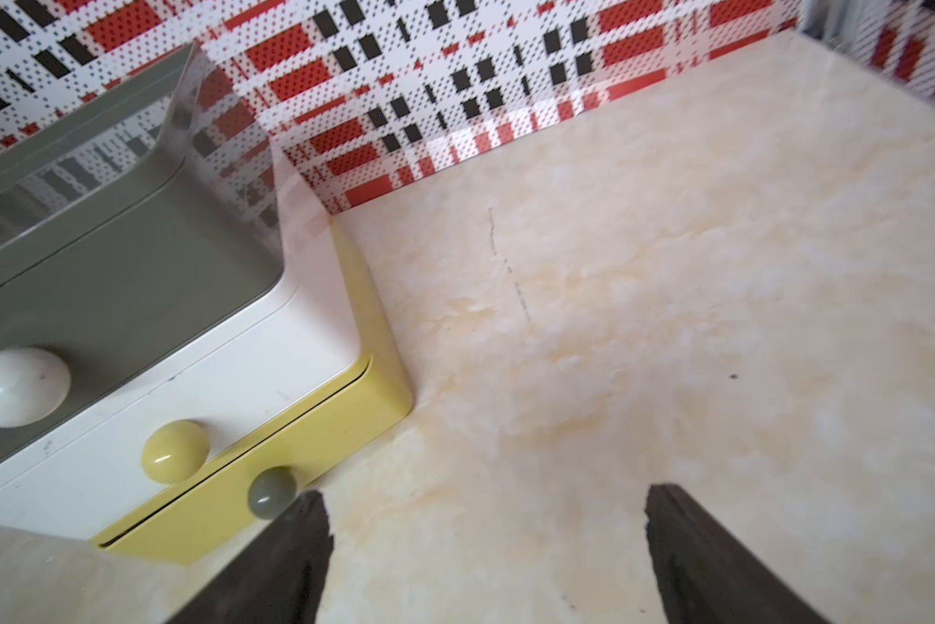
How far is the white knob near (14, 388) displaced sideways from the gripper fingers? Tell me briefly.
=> Estimate: 181 millimeters to the left.
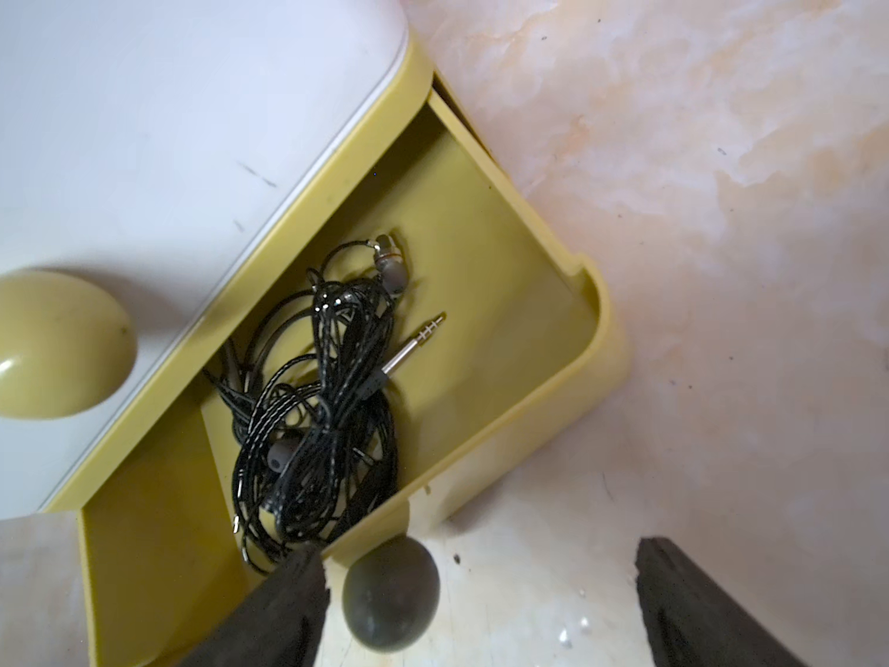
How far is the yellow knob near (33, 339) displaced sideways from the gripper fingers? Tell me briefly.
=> Estimate: 87 millimeters to the left.
